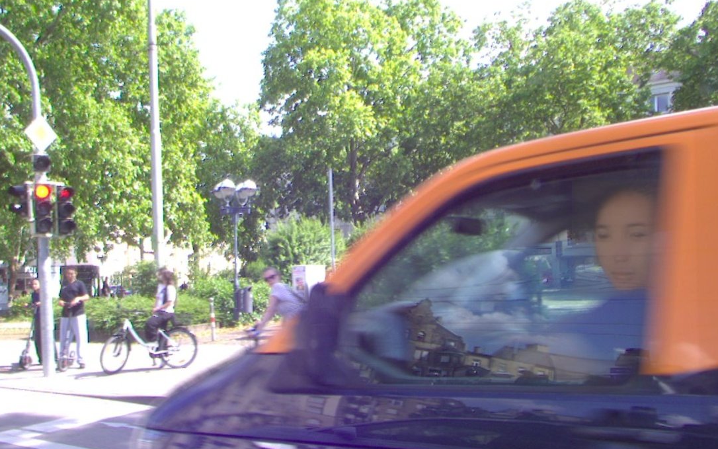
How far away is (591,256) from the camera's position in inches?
76.7

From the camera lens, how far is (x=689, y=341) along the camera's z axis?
4.98 feet

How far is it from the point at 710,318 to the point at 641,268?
295 millimetres

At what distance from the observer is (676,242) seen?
5.35 ft

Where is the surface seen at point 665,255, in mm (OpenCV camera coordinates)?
(761, 83, 1719)

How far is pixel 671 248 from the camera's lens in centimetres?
182

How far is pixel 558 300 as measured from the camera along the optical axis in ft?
5.98

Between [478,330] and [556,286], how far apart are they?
0.35 metres

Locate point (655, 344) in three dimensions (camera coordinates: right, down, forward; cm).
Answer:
(71, 29, 164)

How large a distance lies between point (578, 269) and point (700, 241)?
270 millimetres

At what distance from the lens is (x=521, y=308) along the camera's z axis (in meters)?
1.89

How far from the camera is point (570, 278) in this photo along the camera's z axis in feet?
5.49

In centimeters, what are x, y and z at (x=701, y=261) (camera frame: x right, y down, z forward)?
(79, 9, 160)

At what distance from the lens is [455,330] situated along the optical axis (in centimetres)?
181

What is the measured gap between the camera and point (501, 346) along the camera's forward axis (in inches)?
89.5

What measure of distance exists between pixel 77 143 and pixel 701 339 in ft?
100
